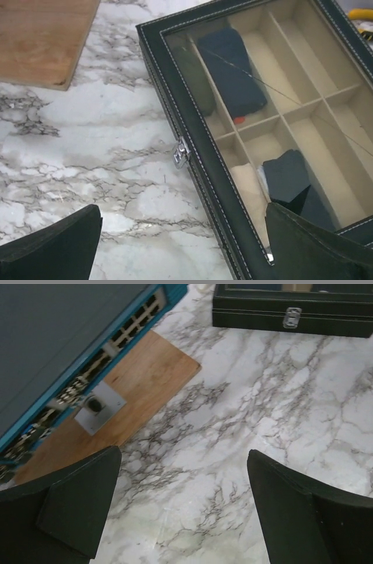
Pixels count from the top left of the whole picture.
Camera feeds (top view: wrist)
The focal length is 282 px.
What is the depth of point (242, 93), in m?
0.346
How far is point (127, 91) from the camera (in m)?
0.405
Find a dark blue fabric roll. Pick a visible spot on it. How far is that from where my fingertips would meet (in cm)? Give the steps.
Where the fingertips would meet: at (182, 210), depth ≈ 14.9 cm
Dark blue fabric roll: at (231, 60), depth ≈ 35.7 cm
Forward = object depth − fingertip depth = 35.7 − 14.9 = 20.8 cm
Right of the fingertips ≈ 5.4 cm
Down from the fingertips ≈ -16.3 cm
Distance = √(forward² + right² + down²) = √(20.8² + 5.4² + (-16.3)²) = 27.0 cm
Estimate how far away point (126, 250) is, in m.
0.338
